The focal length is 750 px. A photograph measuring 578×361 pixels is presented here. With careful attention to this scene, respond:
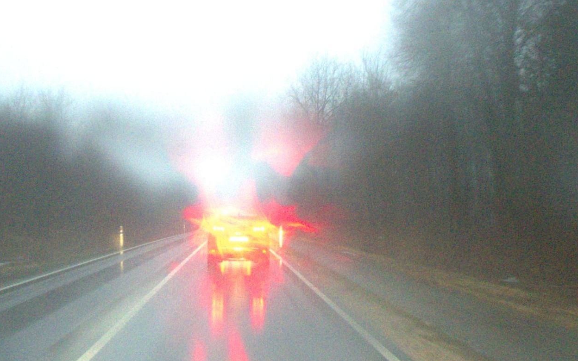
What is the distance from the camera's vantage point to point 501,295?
15267 millimetres

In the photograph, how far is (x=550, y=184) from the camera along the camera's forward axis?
2144 cm

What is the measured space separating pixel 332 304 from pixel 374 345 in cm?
378

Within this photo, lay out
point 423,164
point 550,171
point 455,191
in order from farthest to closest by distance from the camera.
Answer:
1. point 423,164
2. point 455,191
3. point 550,171

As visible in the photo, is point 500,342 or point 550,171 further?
point 550,171

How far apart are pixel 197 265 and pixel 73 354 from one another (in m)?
12.2

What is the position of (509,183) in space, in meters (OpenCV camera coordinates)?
(7.16, 0.12, 24.76)

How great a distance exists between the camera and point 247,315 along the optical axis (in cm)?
1960

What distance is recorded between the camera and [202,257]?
773 inches

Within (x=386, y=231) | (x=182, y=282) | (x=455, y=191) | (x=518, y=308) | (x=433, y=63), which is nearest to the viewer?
(x=518, y=308)

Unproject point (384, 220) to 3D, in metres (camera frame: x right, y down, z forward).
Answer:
(5.68, 2.32, 44.87)

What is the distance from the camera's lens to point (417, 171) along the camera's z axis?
37269mm

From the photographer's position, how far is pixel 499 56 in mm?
22862

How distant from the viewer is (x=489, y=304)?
1514cm

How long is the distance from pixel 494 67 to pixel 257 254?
9240 mm

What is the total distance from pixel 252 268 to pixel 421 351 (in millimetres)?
11294

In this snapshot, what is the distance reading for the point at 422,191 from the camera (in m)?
36.7

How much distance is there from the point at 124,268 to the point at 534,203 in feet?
73.0

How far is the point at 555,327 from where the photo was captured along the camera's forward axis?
40.1 feet

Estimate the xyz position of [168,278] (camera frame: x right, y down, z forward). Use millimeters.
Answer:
(-2804, 2173, 17175)

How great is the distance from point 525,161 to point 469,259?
716cm

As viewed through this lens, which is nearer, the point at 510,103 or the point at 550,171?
the point at 550,171

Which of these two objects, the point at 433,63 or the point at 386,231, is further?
the point at 386,231
